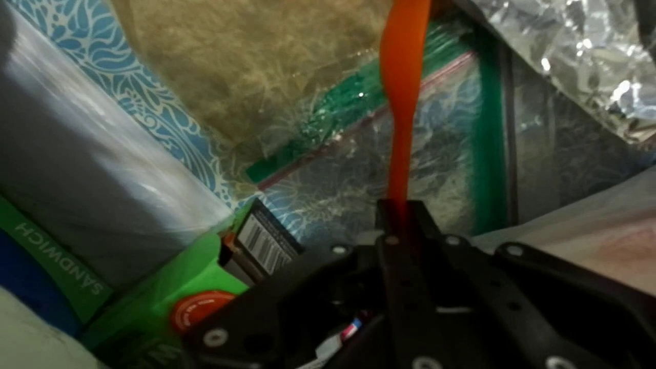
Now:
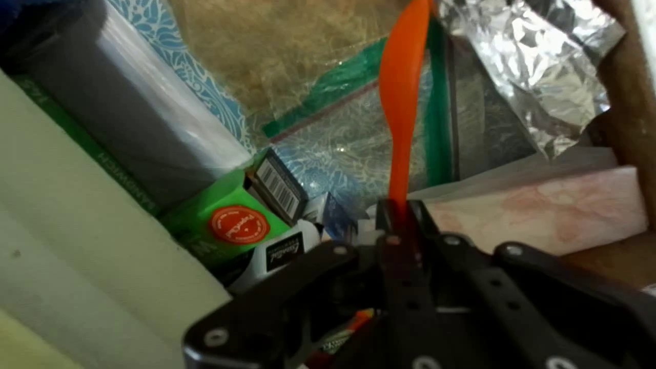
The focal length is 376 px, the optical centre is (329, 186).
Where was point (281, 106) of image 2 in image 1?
[269, 139]
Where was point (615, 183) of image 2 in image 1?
out of view
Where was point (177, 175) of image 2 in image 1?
[130, 244]
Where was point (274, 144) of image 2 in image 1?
[263, 192]
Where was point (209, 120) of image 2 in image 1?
[170, 167]
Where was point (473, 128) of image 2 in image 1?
[536, 151]
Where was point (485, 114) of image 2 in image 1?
[554, 131]
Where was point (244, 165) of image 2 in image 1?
[221, 225]
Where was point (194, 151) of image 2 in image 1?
[152, 211]
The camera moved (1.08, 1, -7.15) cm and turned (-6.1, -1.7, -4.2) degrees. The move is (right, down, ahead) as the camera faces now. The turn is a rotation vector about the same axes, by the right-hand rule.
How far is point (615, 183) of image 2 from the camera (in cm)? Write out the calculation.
Same point in image 1: out of view, so can't triangulate
Depth ≈ 19.1 cm
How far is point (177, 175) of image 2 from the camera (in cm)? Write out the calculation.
Same point in image 1: (130, 244)
Lens distortion: small
Without the rotation = (130, 244) rotated by (6.1, 1.7, 4.2) degrees = (144, 189)
Disparity in x = 144 − 177 = -33 px
Pixels from centre = 144 − 329 = -185 px
Depth = (focal length × move right − pixels from centre × move ahead) ÷ disparity = (376 × 1.08 − (-185) × (-7.15)) ÷ (-33) = (406.08 − 1322.75) ÷ (-33) = -916.67 ÷ (-33) = 27.8 cm
